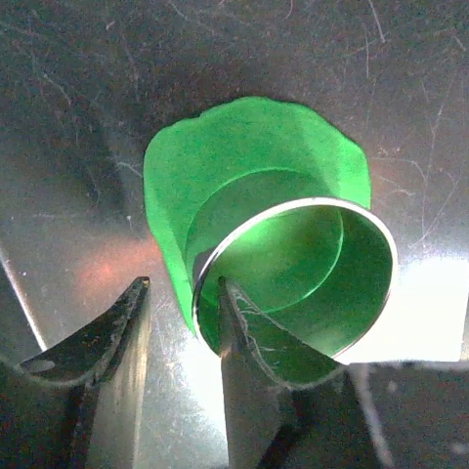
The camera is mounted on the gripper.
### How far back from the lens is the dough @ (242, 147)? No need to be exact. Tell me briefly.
Estimated at 15cm.

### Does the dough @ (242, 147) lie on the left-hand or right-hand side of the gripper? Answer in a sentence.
For the dough @ (242, 147), it's right.

